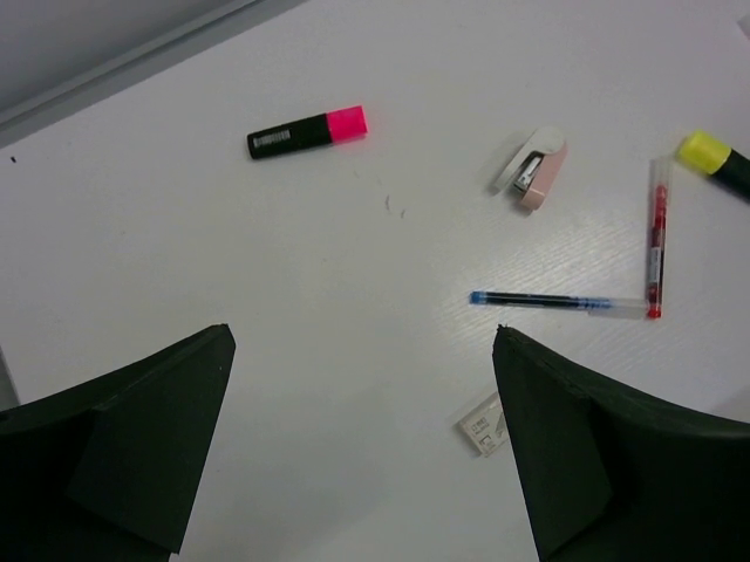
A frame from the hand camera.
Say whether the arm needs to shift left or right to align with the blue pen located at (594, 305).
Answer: I'm going with right.
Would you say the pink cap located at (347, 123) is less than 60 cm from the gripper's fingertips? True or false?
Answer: True
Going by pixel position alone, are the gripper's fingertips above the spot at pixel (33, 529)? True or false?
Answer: True.
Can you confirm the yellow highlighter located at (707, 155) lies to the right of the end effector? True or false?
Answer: True
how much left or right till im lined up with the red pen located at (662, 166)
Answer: Should be 25.5 cm right.
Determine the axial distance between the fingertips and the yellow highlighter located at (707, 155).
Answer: Close to 24.3 cm.
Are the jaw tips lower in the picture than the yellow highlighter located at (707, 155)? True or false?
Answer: True.
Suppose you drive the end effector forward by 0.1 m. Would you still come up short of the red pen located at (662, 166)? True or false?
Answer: True
